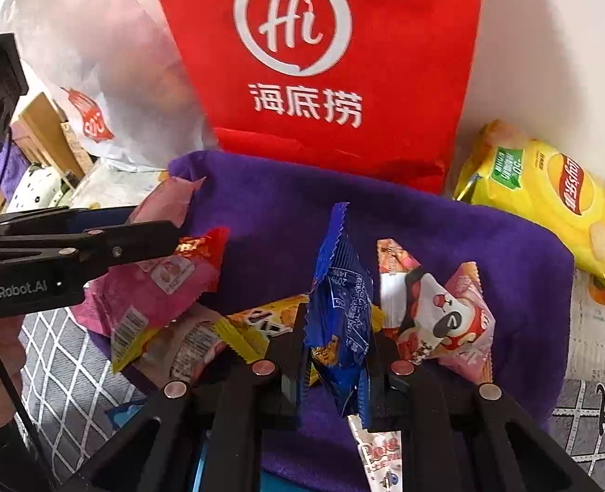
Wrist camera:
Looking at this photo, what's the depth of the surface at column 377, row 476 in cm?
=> 10.6
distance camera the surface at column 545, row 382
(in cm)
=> 11.1
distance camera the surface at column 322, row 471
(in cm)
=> 12.2
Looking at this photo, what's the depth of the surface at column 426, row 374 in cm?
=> 7.0
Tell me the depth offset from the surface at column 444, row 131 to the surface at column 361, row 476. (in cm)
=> -3.6
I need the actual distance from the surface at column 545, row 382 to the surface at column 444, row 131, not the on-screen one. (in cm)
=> 17.2
